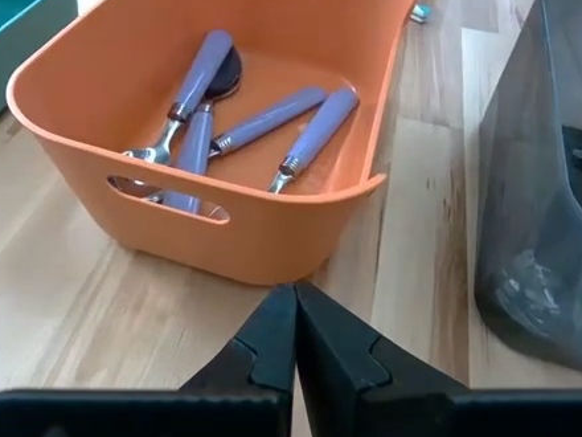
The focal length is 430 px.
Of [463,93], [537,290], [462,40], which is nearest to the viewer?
[537,290]

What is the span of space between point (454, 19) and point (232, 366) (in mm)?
411

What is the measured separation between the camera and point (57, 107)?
0.588ft

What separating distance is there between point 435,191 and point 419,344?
0.320 feet

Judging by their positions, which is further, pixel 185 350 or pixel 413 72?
pixel 413 72

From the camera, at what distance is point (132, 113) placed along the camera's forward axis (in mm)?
239

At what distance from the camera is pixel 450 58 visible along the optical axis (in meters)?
0.348

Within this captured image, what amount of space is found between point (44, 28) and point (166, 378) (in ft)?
0.765

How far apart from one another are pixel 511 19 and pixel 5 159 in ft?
1.387

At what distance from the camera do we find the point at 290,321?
0.081 m

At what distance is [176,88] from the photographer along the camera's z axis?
27.7 centimetres

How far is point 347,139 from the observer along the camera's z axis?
267 millimetres

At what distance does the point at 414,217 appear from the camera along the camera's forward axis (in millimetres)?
240

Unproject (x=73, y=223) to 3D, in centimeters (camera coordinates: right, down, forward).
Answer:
(-11.2, 0.2, 21.3)

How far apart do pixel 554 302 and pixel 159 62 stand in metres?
0.236

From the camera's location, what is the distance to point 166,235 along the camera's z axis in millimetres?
175

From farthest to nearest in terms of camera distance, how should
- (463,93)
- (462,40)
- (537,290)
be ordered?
(462,40) > (463,93) > (537,290)

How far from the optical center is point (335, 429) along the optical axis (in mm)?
72

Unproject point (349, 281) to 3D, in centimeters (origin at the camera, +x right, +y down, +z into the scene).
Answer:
(2.8, 3.1, 21.0)

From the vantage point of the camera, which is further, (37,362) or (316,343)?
(37,362)

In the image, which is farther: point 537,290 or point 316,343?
point 537,290

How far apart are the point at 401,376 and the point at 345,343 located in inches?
0.49

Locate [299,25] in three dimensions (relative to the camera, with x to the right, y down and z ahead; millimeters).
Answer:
(5, -129, 291)
